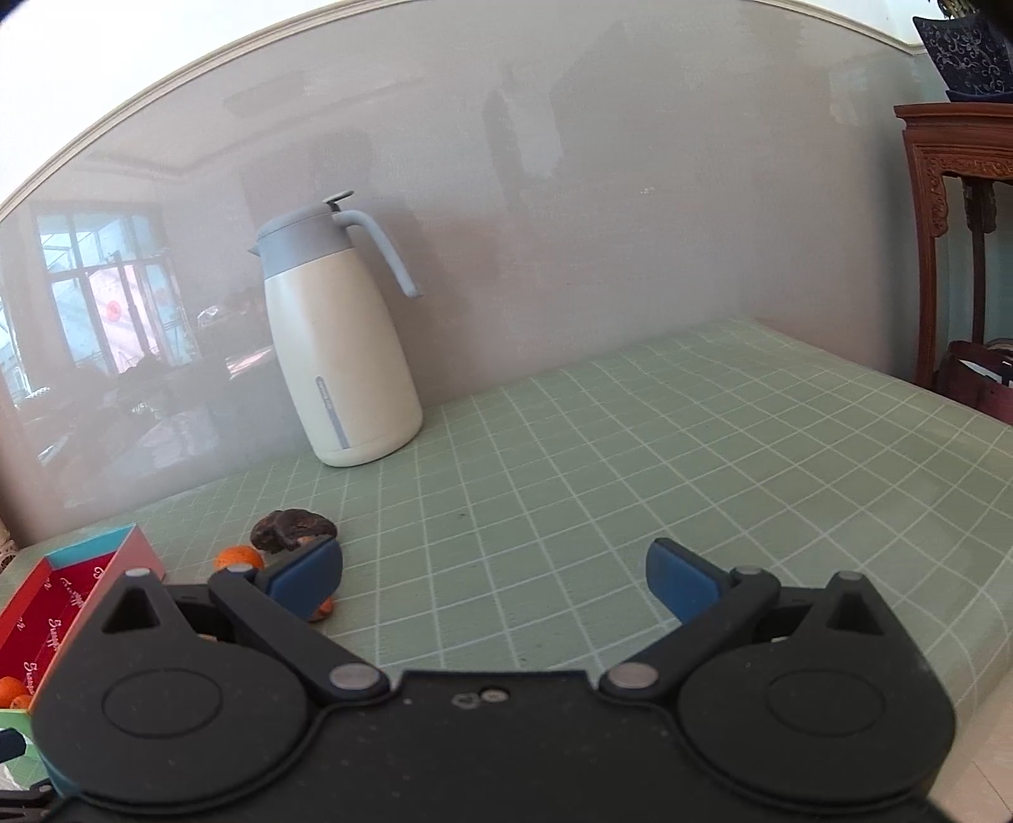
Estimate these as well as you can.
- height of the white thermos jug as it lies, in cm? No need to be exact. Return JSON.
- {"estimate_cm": 24}
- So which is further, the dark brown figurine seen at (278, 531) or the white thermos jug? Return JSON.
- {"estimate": "white thermos jug"}
